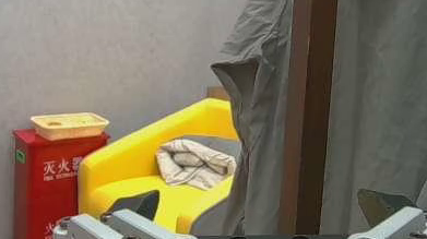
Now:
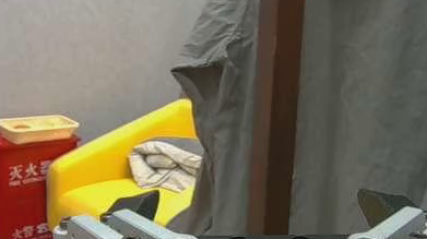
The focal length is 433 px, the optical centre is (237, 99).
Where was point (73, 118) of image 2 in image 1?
[103, 116]
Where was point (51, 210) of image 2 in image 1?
[82, 204]
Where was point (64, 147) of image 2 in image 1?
[95, 144]
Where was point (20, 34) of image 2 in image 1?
[54, 34]
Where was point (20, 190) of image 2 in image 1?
[53, 185]
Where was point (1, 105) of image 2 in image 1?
[36, 102]
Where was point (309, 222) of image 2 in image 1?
[334, 214]
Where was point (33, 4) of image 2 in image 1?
[66, 6]
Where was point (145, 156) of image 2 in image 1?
[173, 154]
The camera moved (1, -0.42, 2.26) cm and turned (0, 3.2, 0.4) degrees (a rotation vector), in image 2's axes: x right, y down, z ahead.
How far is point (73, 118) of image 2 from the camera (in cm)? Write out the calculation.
In image 1: (103, 116)
Lens distortion: small
With the camera's turn undone = (103, 116) rotated by (0, -3.2, -0.4) degrees = (76, 117)
Shift in x = 76 − 73 = 3 px, too small to triangulate
Depth ≈ 206.0 cm
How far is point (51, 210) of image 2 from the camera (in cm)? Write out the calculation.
In image 1: (82, 204)
Lens distortion: small
With the camera's turn undone = (82, 204) rotated by (0, -3.2, -0.4) degrees = (55, 207)
Shift in x = 55 − 51 = 4 px, too small to triangulate
Depth ≈ 177.1 cm
